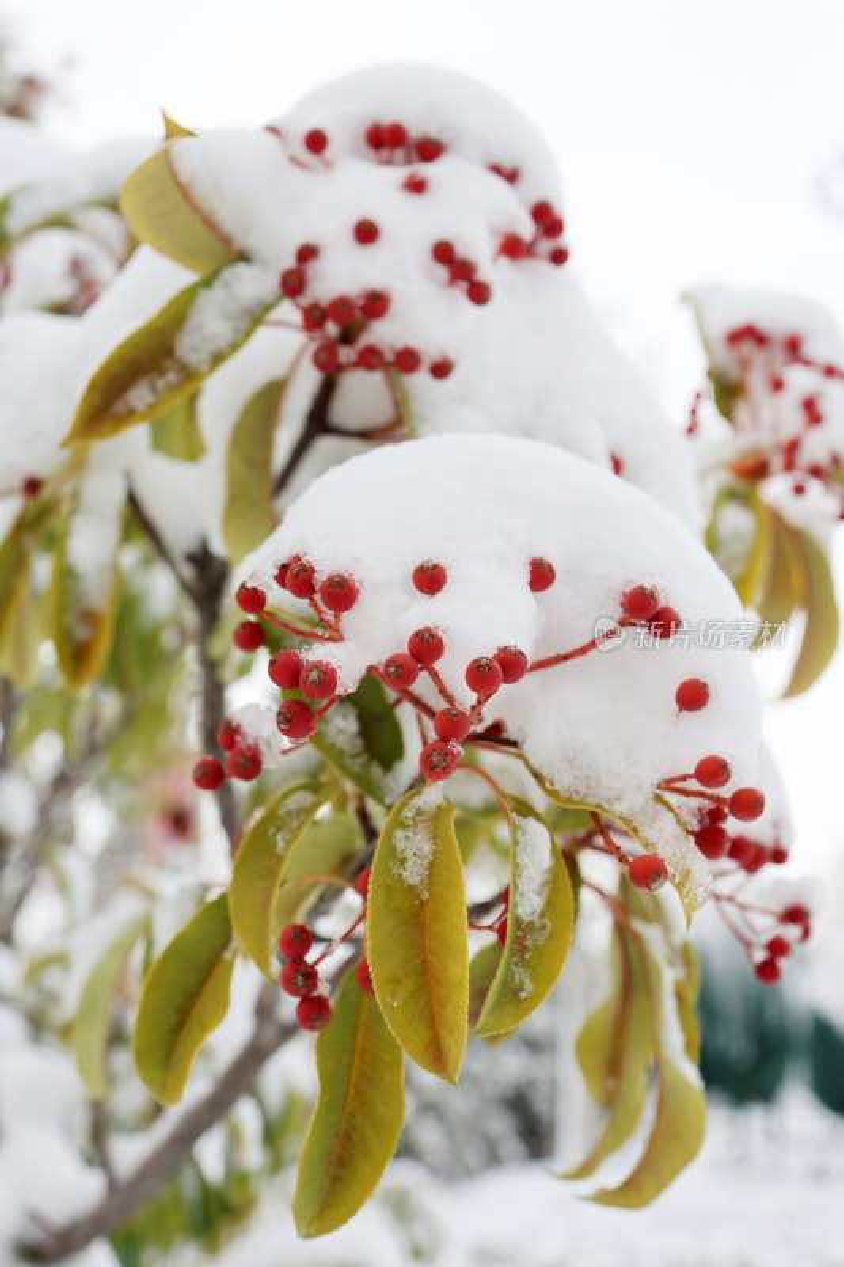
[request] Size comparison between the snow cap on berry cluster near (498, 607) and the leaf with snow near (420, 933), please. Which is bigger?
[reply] the snow cap on berry cluster
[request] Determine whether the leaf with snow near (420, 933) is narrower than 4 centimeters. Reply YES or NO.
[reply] YES
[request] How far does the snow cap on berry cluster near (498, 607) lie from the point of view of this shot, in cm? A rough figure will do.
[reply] 39 centimeters
